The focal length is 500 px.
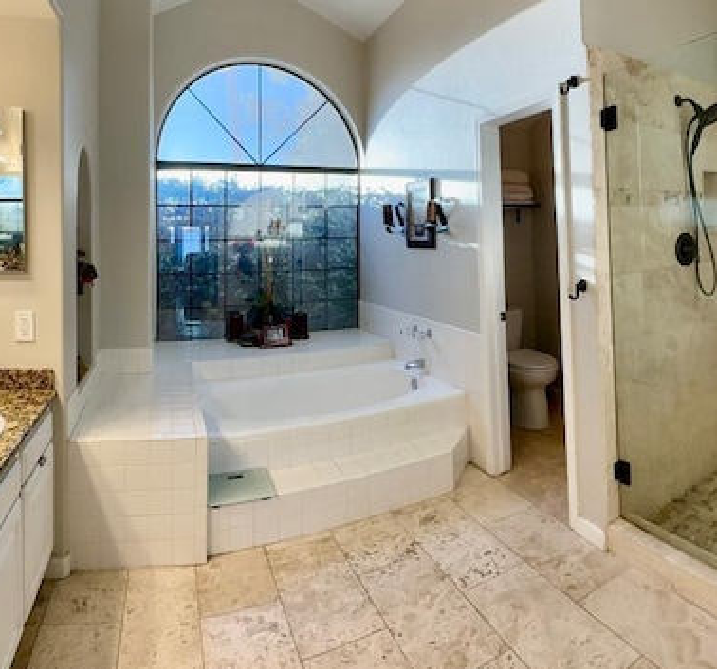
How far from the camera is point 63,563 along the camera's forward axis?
2.43 meters

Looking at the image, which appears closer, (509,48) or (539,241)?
(509,48)

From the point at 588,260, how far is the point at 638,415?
0.78 metres

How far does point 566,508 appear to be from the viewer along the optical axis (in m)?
2.58

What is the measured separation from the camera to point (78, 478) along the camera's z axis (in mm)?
2388

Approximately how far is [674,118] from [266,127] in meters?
3.30

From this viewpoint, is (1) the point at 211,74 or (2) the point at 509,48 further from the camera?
(1) the point at 211,74

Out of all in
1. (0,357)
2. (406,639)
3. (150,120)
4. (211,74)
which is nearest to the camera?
(406,639)

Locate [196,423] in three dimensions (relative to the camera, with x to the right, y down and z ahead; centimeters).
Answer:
(-70, 36, 253)

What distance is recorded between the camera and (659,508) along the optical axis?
2340 millimetres

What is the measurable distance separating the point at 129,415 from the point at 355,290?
2.47m

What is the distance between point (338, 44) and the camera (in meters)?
4.15

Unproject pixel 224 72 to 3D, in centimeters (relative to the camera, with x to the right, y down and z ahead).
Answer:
(-110, -223, 410)

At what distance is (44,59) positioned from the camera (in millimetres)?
2102

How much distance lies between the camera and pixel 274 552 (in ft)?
8.20

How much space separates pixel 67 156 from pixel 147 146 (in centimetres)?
113

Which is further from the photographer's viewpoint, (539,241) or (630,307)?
(539,241)

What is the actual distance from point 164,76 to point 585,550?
420 cm

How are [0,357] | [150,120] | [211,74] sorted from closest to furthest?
1. [0,357]
2. [150,120]
3. [211,74]

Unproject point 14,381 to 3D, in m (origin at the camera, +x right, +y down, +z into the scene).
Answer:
(-1.33, 0.14, 2.29)

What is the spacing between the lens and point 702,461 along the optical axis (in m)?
2.53

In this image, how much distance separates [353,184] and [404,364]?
6.22 ft

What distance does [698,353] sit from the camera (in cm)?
244
